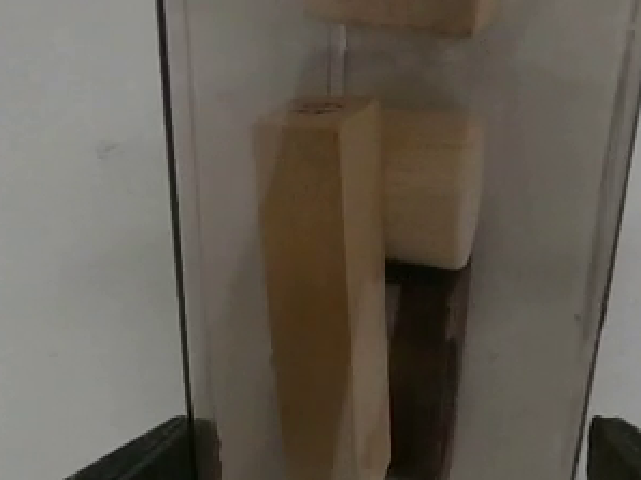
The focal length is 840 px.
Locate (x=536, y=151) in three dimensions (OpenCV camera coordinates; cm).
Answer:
(4.4, -1.8, 17.0)

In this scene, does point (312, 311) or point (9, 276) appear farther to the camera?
point (9, 276)

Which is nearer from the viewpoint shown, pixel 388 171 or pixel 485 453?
pixel 388 171

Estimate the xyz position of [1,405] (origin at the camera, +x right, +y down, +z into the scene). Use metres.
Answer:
(-0.090, 0.048, 0.247)

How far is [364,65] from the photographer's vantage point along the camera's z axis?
169 mm

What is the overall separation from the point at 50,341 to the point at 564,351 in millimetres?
136

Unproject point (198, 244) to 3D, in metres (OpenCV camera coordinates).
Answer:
(-0.028, 0.002, 0.202)

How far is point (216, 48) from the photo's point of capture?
0.587 ft

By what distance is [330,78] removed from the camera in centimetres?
17.1

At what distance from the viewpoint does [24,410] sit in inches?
9.65

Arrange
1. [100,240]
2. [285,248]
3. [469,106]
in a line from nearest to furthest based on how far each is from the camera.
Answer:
1. [285,248]
2. [469,106]
3. [100,240]

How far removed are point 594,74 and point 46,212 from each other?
0.135 meters

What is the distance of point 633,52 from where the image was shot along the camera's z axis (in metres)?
0.162

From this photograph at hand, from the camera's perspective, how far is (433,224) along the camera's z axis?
0.491 ft

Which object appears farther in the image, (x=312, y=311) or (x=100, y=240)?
(x=100, y=240)

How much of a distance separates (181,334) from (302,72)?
0.076 m

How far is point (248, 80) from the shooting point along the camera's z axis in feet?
0.578

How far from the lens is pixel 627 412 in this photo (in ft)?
0.611

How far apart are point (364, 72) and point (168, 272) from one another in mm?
75

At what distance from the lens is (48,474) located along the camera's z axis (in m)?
0.252

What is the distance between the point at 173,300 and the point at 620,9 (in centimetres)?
12.4

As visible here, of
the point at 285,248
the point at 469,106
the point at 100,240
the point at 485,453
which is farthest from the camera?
the point at 100,240

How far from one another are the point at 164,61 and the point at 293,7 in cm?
3.8
